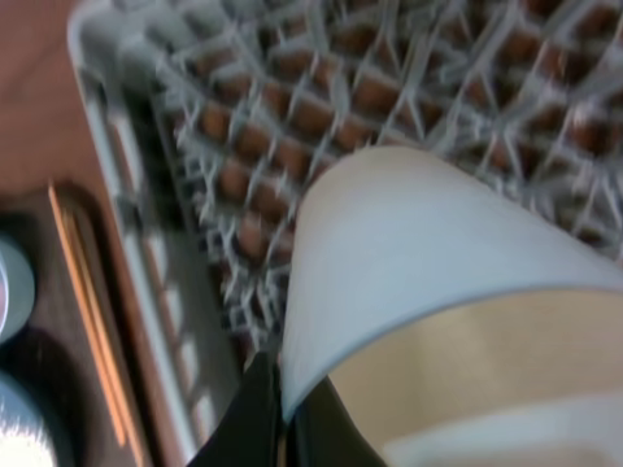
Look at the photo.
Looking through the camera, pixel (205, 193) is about thirty-five centimetres away.
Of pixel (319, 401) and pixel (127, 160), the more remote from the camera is pixel (127, 160).
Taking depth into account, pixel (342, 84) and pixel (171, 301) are twenty-one centimetres apart.
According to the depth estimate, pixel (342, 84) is thirty-four centimetres from the camera.
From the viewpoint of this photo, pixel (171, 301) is twenty-nine centimetres away.
